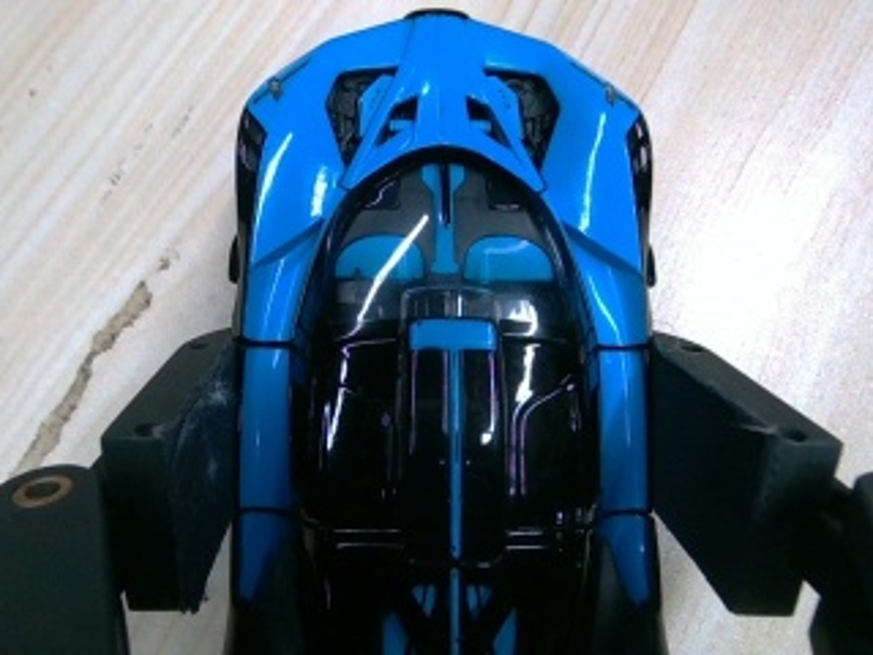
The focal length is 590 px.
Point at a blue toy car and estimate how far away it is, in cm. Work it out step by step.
Pixel: (443, 263)
Opposite edges: (235, 332), (650, 332)
Apparent size = 650 - 235 = 415 px
Actual size ≈ 5.8 cm
Depth = focal length * actual size / apparent size = 590 * 5.8 / 415 = 8.2 cm
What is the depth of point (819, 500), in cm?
6.4
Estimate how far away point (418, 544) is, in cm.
7.3
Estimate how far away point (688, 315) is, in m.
0.120
